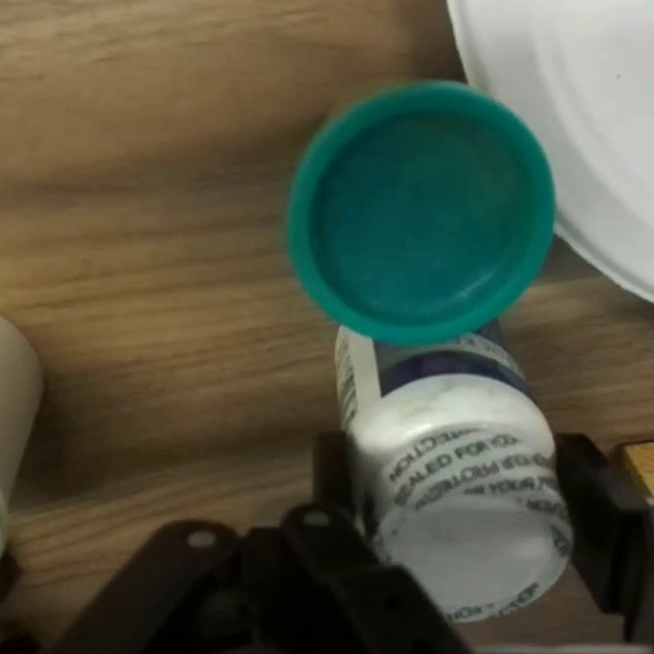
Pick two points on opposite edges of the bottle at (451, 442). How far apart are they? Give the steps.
Real size ≈ 5.7 cm
Opposite edges: (437, 345), (478, 620)
Apparent size = sqrt((478 - 437)^2 + (620 - 345)^2) = 278 px
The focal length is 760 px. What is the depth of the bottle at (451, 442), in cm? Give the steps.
Depth = focal length * real size / apparent size = 760 * 5.7 / 278 = 15.6 cm
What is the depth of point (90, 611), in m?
0.101
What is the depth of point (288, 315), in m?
0.214
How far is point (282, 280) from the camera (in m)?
0.208
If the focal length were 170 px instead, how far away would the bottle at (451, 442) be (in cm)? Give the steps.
Depth = focal length * real size / apparent size = 170 * 5.7 / 278 = 3.5 cm
